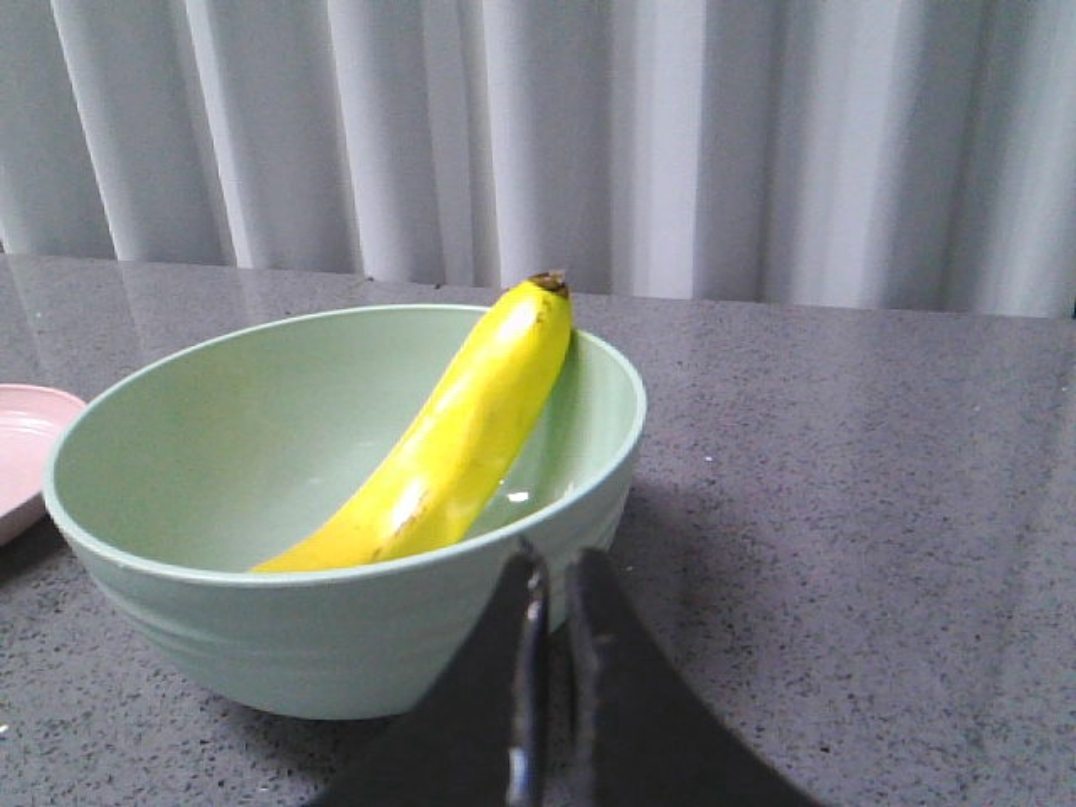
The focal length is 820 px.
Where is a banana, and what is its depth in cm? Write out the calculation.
Location: (448, 441)
Opposite edges: (410, 425), (491, 499)
Size in pixels = √((491 − 410)² + (499 − 425)²) = 110 px
Real size ≈ 4.3 cm
Depth = focal length × real size / size in pixels = 820 × 4.3 / 110 = 32.1 cm
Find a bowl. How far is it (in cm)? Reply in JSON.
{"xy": [204, 456], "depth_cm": 33.4}
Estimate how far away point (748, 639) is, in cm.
31.0
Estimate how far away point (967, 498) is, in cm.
39.2
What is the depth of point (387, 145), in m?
0.691
